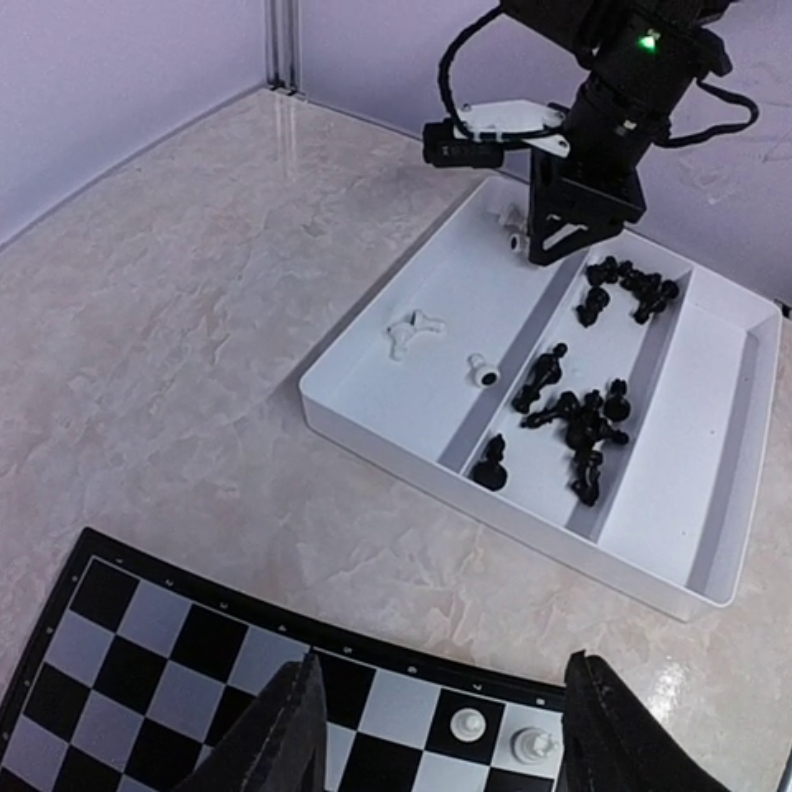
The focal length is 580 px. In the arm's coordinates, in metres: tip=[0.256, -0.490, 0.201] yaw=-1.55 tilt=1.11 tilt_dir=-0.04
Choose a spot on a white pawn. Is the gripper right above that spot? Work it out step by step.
White pawn: at (469, 721)
Where the gripper would land: (397, 743)
Gap right in the image ≈ 0.032 m
Gap up in the image ≈ 0.009 m
Image right, in the arm's axes = (cos(yaw), sin(yaw)) = (cos(-1.55), sin(-1.55)) = (0.021, -1.000)
Image up, in the arm's axes = (-sin(yaw), cos(yaw)) = (1.000, 0.021)
Move = gap right · image right + gap up · image up = 0.032 · (0.021, -1.000) + 0.009 · (1.000, 0.021) = (0.010, -0.032) m
New position = tip + move = (0.256, -0.490) + (0.010, -0.032) = (0.266, -0.522) m
Distance to move = √(0.010² + (-0.032)²) = 0.034 m
Lined up (within 0.02 m)? 0.034 ≥ 0.02, so no
